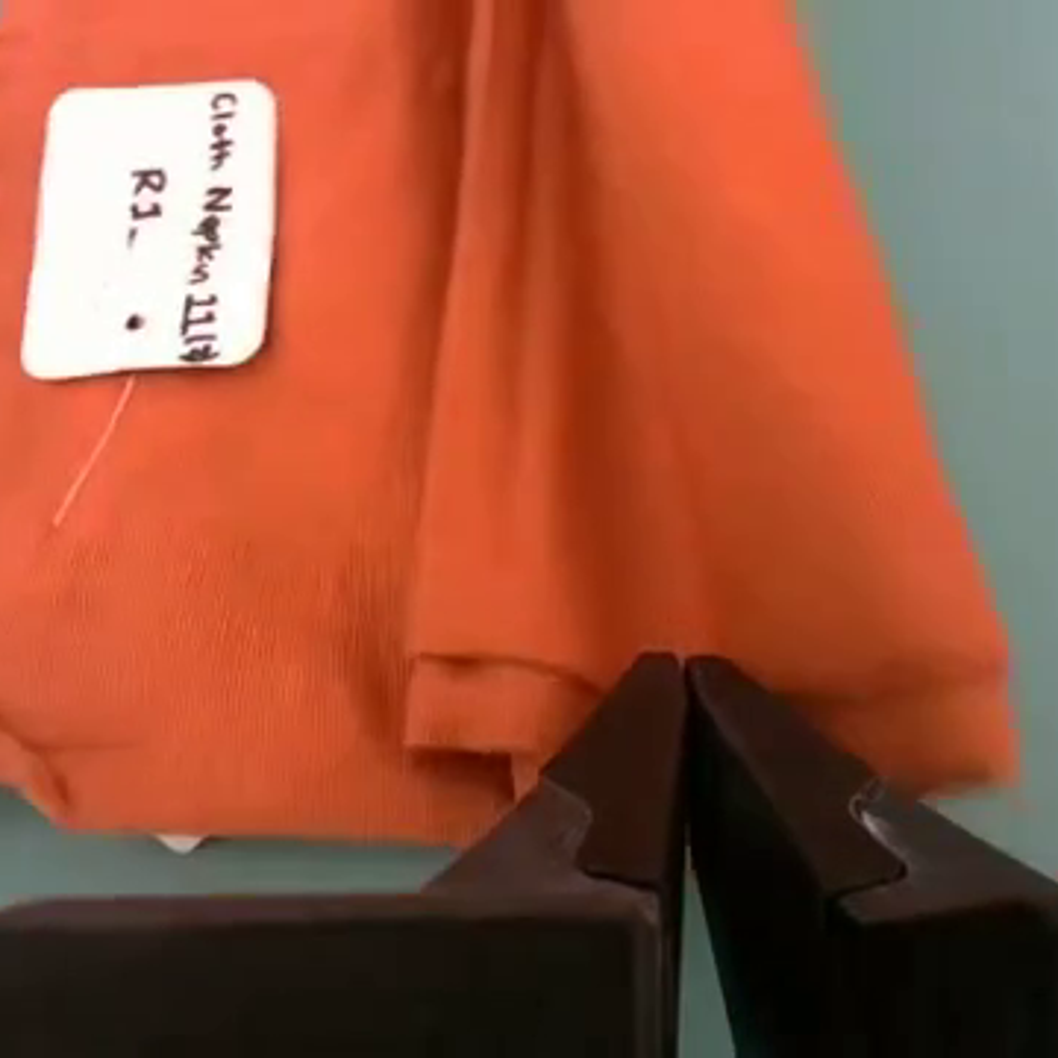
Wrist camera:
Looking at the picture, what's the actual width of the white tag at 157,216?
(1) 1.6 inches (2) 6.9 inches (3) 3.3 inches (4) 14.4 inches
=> 1
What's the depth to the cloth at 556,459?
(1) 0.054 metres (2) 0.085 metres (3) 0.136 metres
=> 3
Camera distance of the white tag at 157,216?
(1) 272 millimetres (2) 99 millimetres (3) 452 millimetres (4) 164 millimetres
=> 4
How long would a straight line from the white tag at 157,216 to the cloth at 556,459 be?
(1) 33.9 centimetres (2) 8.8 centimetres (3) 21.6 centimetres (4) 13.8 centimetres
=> 2
